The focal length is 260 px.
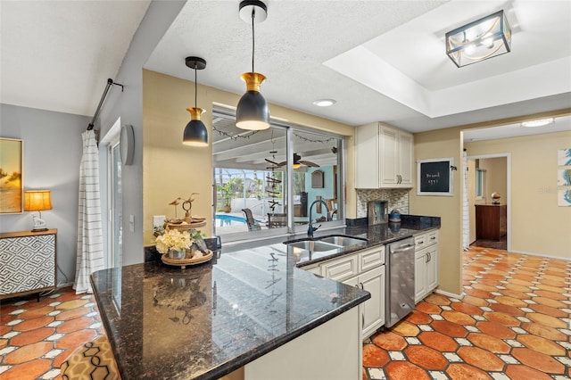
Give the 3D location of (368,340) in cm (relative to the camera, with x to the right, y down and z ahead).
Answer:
(75, 137, 238)

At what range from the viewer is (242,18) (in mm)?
1171

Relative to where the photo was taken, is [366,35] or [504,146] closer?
[366,35]

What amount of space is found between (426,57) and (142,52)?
2124mm

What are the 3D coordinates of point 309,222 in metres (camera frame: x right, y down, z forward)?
(0.25, 0.35, 2.81)

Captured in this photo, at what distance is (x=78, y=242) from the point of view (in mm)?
3527

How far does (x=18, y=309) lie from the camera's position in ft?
9.81

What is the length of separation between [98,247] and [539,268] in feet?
22.2

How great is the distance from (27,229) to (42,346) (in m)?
1.91

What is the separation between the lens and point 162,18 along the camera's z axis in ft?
4.50

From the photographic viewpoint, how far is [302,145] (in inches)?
118

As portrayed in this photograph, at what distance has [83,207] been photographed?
3334mm

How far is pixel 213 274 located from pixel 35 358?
1.95m

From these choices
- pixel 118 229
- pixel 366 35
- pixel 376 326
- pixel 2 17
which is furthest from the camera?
pixel 118 229

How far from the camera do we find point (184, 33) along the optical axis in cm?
132

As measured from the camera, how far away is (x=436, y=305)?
122 inches

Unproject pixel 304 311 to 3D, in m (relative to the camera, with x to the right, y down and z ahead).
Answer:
(0.07, 0.47, 1.01)

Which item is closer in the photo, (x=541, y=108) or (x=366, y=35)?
(x=366, y=35)

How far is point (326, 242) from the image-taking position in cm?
271

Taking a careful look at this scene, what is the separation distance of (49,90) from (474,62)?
4113 mm

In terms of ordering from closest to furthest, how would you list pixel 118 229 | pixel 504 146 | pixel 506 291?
pixel 118 229 → pixel 506 291 → pixel 504 146

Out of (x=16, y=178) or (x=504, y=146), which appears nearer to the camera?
(x=16, y=178)

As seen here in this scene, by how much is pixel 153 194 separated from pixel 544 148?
271 inches
